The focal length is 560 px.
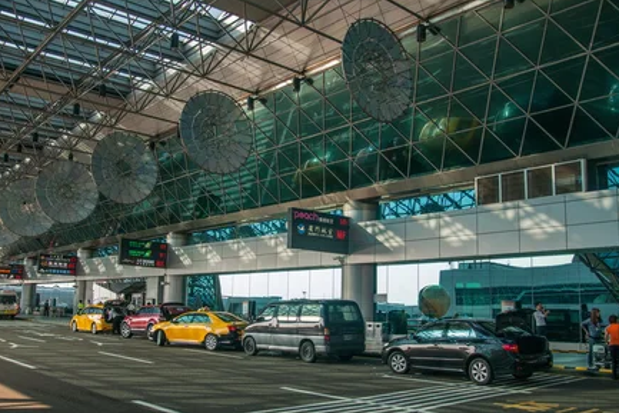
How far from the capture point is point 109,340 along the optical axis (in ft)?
84.2

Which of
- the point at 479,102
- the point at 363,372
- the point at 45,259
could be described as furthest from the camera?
the point at 45,259

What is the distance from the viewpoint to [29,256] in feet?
226

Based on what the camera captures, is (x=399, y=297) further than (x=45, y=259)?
No

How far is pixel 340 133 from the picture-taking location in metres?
28.7

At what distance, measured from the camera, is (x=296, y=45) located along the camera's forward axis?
27.5 meters

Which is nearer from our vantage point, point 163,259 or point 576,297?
point 576,297

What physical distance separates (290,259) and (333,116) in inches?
326

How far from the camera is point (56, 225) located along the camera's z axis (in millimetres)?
57220

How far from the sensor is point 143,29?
25.5m

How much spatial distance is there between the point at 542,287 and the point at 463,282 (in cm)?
412

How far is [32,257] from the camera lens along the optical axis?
67406mm

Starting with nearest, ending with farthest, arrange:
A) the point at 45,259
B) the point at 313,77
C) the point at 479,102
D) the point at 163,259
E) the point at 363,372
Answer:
the point at 363,372, the point at 479,102, the point at 313,77, the point at 163,259, the point at 45,259

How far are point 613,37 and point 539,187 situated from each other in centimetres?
575

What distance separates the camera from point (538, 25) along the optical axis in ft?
71.7

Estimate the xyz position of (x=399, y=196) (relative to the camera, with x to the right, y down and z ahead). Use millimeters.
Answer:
(4455, -482, 28092)

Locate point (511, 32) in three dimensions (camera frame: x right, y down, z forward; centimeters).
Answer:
(786, -680, 2255)

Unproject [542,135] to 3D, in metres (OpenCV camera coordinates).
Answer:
(8.98, -2.74, 22.15)

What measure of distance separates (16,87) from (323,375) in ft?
91.5

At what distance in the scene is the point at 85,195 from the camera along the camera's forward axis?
37.7m

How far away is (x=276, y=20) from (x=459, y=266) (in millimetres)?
15570

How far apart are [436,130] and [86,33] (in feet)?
58.1

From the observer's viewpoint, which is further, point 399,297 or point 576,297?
point 399,297
